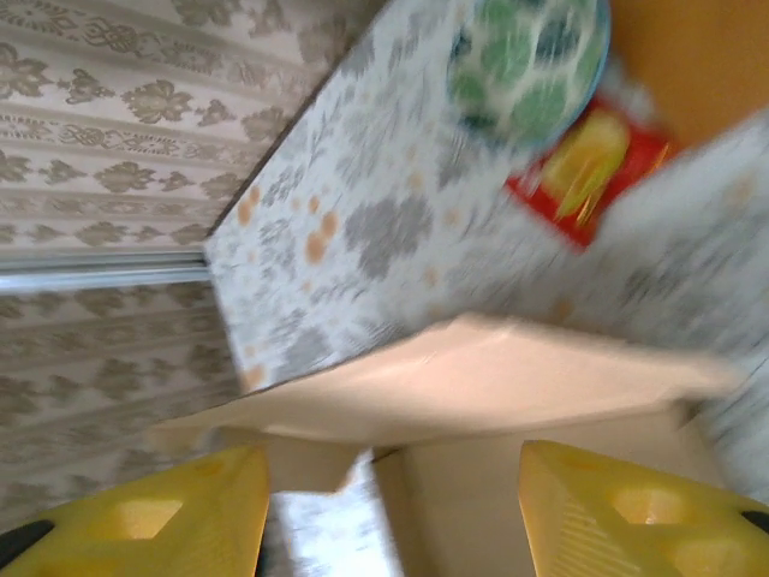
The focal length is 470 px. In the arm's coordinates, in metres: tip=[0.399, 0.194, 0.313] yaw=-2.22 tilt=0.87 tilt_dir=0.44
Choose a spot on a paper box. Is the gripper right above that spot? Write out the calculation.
Paper box: at (447, 403)
Spot straight below the gripper: (727, 313)
Offset right in the image ≈ -0.122 m
Offset up in the image ≈ -0.054 m
Image right, in the arm's axes = (cos(yaw), sin(yaw)) = (cos(-2.22), sin(-2.22)) = (-0.605, -0.797)
Image up, in the arm's axes = (-sin(yaw), cos(yaw)) = (0.797, -0.605)
Move = offset right × image right + offset up × image up = -0.122 × (-0.605, -0.797) + (-0.054) × (0.797, -0.605) = (0.031, 0.130) m
Target = tip + move = (0.399, 0.194) + (0.031, 0.130) = (0.430, 0.324) m
Length of the move = √(0.031² + 0.130²) = 0.134 m
Lined up (within 0.02 m)? 0.134 ≥ 0.02, so no
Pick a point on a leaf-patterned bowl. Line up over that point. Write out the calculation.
Leaf-patterned bowl: at (526, 59)
Spot straight below the gripper: (727, 313)
Offset right in the image ≈ -0.133 m
Offset up in the image ≈ 0.192 m
Image right, in the arm's axes = (cos(yaw), sin(yaw)) = (cos(-2.22), sin(-2.22)) = (-0.605, -0.797)
Image up, in the arm's axes = (-sin(yaw), cos(yaw)) = (0.797, -0.605)
Move = offset right × image right + offset up × image up = -0.133 × (-0.605, -0.797) + 0.192 × (0.797, -0.605) = (0.233, -0.010) m
Target = tip + move = (0.399, 0.194) + (0.233, -0.010) = (0.632, 0.184) m
Length of the move = √(0.233² + (-0.010)²) = 0.233 m
Lined up already (within 0.02 m)? 0.233 ≥ 0.02, so no
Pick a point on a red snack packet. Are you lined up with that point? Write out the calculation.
Red snack packet: at (607, 153)
Spot straight below the gripper: (727, 313)
Offset right in the image ≈ -0.067 m
Offset up in the image ≈ 0.108 m
Image right, in the arm's axes = (cos(yaw), sin(yaw)) = (cos(-2.22), sin(-2.22)) = (-0.605, -0.797)
Image up, in the arm's axes = (-sin(yaw), cos(yaw)) = (0.797, -0.605)
Move = offset right × image right + offset up × image up = -0.067 × (-0.605, -0.797) + 0.108 × (0.797, -0.605) = (0.127, -0.012) m
Target = tip + move = (0.399, 0.194) + (0.127, -0.012) = (0.526, 0.182) m
Length of the move = √(0.127² + (-0.012)²) = 0.128 m
Lined up (within 0.02 m)? 0.128 ≥ 0.02, so no
